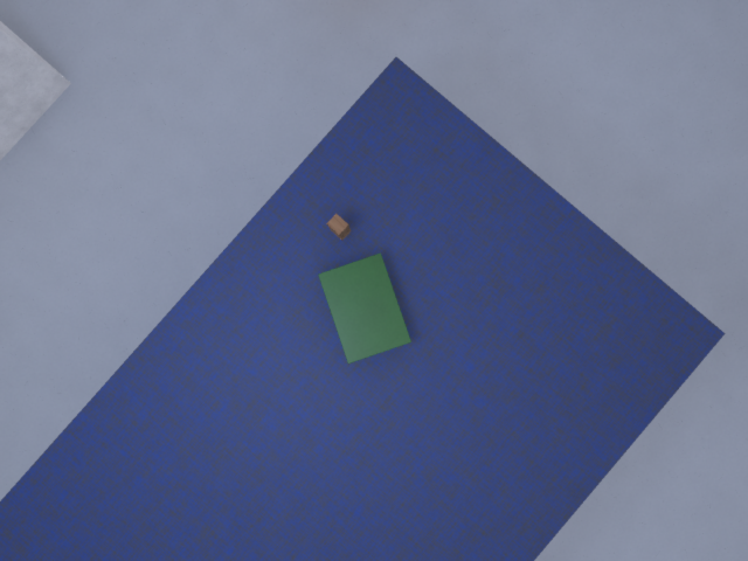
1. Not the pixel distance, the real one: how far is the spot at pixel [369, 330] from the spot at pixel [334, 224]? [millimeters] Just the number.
203
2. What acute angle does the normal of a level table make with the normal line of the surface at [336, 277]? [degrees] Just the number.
0
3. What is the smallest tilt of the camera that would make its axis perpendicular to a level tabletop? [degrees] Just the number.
3
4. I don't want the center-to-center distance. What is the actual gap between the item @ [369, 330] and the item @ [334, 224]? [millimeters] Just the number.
50
